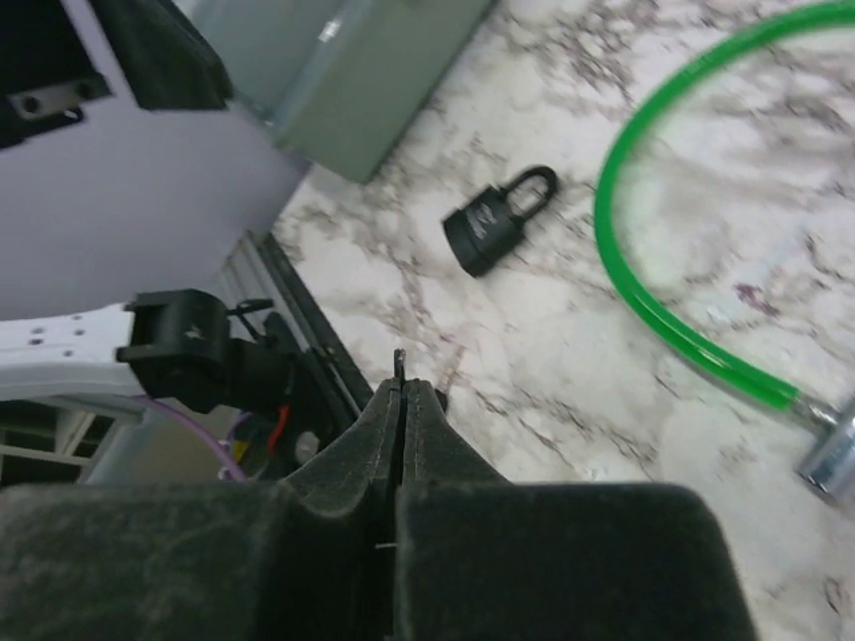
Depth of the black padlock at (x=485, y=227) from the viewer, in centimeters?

37.0 centimeters

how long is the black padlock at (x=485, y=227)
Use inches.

3.4 inches

